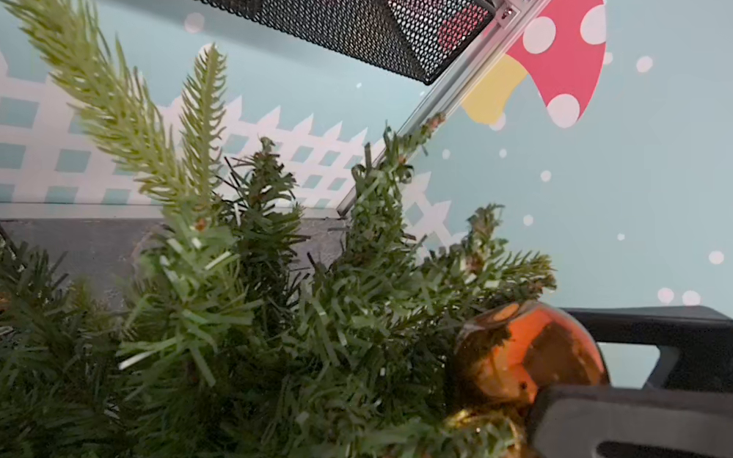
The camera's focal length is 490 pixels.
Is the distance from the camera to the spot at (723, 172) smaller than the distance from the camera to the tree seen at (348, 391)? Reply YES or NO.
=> NO.
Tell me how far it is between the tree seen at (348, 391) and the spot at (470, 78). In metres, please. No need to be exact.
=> 0.73 metres.
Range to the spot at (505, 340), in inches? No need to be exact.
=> 5 inches.
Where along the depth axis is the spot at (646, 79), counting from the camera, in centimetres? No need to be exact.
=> 64 centimetres.
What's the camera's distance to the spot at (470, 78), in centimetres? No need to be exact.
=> 79 centimetres.
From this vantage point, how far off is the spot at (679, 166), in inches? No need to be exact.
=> 24 inches.
